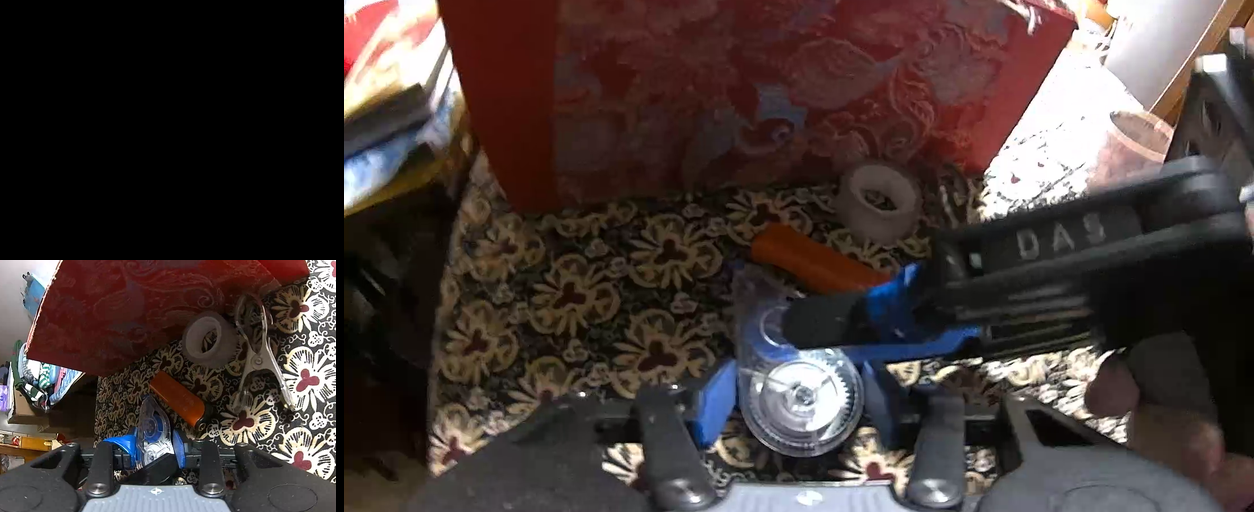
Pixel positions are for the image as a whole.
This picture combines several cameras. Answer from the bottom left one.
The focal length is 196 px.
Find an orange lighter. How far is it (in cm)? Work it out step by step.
Position in the image: (179, 397)
Opposite edges: (173, 410), (187, 390)
Size in the image = √((187 - 173)² + (410 - 390)²) = 24 px
Real size ≈ 2.0 cm
Depth = focal length × real size / size in the image = 196 × 2.0 / 24 = 16.3 cm
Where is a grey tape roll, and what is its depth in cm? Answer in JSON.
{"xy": [208, 341], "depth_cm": 15.0}
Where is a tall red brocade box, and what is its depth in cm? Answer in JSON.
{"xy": [145, 291], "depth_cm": 12.2}
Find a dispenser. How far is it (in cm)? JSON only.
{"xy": [154, 435], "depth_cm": 16.7}
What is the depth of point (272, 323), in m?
0.112
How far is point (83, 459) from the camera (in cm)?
8.7
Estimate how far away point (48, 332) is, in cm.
15.7
